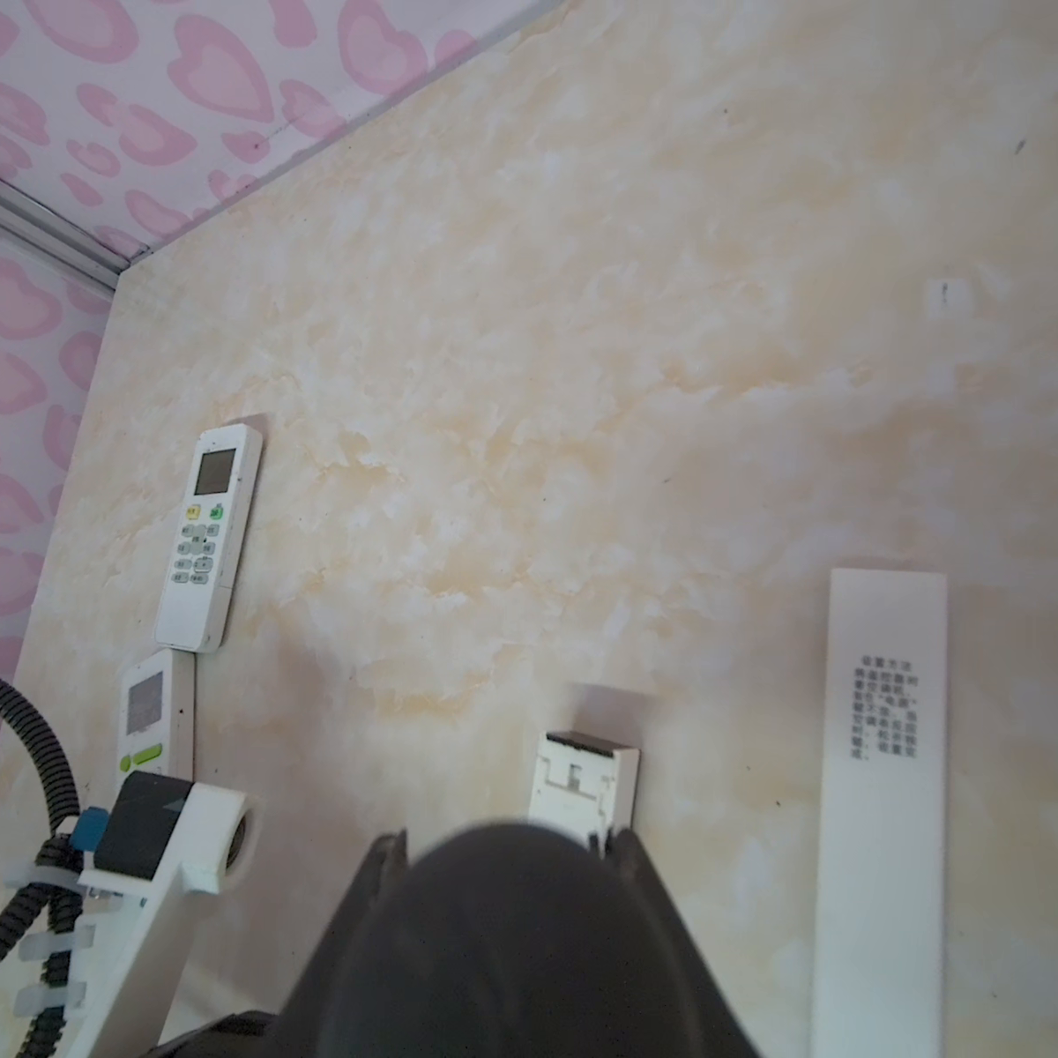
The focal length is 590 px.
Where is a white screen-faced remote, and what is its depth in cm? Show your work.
Position in the image: (200, 567)
Edge pixels: (184, 649), (230, 425)
Apparent size = sqrt((230 - 184)^2 + (649 - 425)^2) = 229 px
Actual size ≈ 13.0 cm
Depth = focal length * actual size / apparent size = 590 * 13.0 / 229 = 33.5 cm
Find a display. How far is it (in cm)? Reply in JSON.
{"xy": [218, 460], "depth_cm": 37.1}
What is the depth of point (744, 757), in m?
0.186
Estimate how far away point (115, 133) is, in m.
0.485
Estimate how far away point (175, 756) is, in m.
0.329
